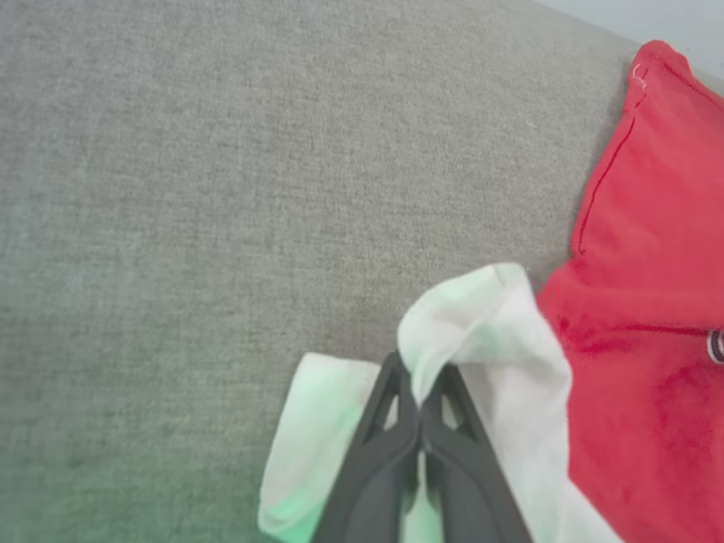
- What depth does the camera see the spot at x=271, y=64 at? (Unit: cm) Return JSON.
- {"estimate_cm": 19}
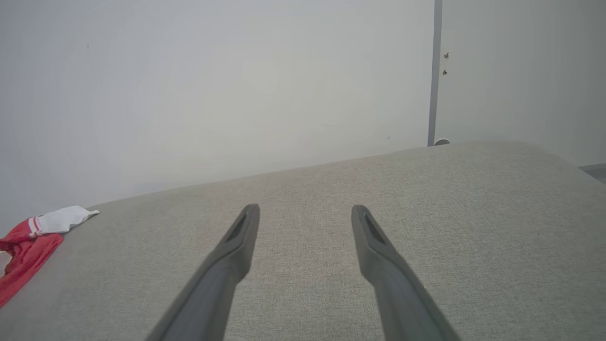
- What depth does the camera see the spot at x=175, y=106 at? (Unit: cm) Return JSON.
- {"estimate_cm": 59}
